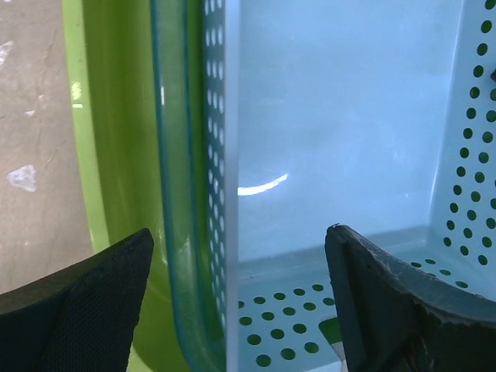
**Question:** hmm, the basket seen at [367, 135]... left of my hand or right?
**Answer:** I'd say right.

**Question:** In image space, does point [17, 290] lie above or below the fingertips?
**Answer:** Point [17, 290] appears below the fingertips in the shot.

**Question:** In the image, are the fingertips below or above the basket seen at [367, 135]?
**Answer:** In the image, the fingertips are below the basket seen at [367, 135].

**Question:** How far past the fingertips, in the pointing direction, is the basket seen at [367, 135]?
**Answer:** Roughly 4.7 in.

